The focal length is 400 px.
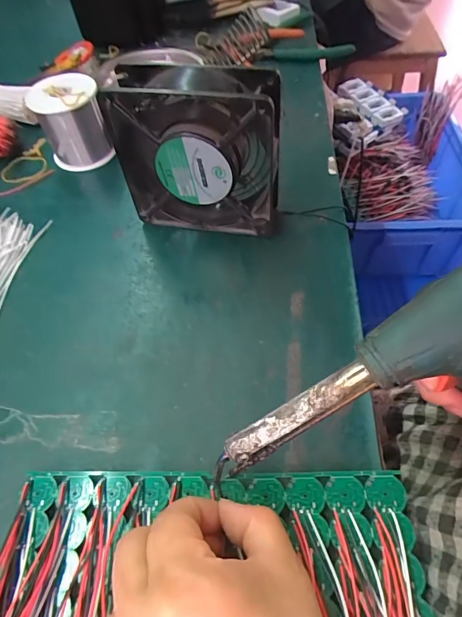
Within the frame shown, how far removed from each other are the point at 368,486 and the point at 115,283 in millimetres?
232

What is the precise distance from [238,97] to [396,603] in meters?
0.284

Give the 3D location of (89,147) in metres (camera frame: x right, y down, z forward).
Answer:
(-0.143, -0.163, 0.400)

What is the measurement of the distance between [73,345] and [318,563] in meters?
0.210

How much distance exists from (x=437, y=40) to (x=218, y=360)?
1372 millimetres

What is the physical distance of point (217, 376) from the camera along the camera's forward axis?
271 millimetres

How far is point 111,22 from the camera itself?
0.570 meters

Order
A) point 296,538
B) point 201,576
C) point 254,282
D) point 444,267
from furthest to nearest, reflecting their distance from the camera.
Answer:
point 444,267, point 254,282, point 296,538, point 201,576

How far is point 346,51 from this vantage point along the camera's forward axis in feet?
1.678

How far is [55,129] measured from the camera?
0.384 meters

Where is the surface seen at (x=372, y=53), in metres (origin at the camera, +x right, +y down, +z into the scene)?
(0.404, -0.728, 1.132)

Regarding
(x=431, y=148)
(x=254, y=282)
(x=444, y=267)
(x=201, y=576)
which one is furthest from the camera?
(x=431, y=148)

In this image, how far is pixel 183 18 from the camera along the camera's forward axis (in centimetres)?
58.7

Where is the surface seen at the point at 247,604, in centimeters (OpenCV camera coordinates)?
(0.6, 10.3, 13.8)

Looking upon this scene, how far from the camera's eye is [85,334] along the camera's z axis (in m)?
0.297

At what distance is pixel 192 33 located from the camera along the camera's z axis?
0.589m

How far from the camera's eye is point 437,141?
102.5cm

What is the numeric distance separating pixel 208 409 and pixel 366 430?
9.9cm

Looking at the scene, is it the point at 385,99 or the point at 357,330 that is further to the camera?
the point at 385,99

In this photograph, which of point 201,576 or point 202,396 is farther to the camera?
point 202,396

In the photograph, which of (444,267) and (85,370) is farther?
(444,267)

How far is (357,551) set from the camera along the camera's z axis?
20.1cm

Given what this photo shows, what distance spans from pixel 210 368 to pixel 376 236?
2.089 feet
